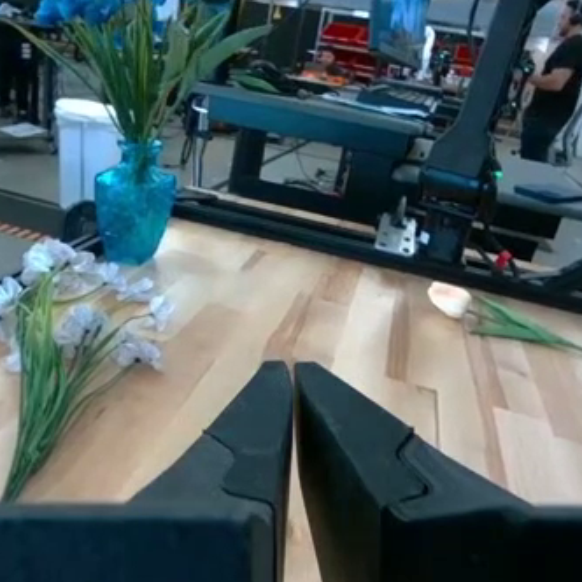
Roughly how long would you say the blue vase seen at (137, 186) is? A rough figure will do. I'd put the blue vase seen at (137, 186) at 13 cm.
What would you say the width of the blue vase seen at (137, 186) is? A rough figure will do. Around 8 cm, I'd say.
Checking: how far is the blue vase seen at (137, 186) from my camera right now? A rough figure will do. Approximately 58 cm.
